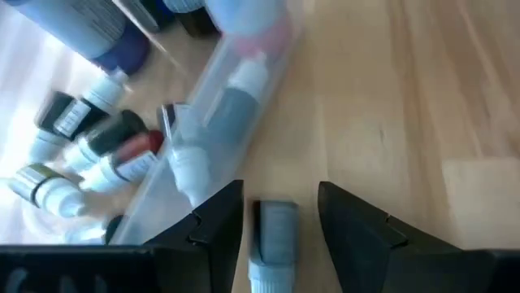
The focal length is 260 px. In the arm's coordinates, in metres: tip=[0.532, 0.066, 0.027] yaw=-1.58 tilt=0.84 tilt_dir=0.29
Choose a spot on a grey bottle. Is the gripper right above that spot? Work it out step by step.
Grey bottle: at (274, 245)
Where the gripper would land: (289, 198)
Error right in the image ≈ -0.005 m
Error up in the image ≈ -0.019 m
Image right, in the arm's axes = (cos(yaw), sin(yaw)) = (cos(-1.58), sin(-1.58)) = (-0.009, -1.000)
Image up, in the arm's axes = (-sin(yaw), cos(yaw)) = (1.000, -0.009)
Move = error right * image right + error up * image up = -0.005 * (-0.009, -1.000) + (-0.019) * (1.000, -0.009) = (-0.019, 0.005) m
Goal = tip + move = (0.532, 0.066) + (-0.019, 0.005) = (0.513, 0.071) m
Distance to move = sqrt((-0.019)^2 + 0.005^2) = 0.01965 m
Lined up (within 0.02 m)? 0.01965 < 0.02, so yes
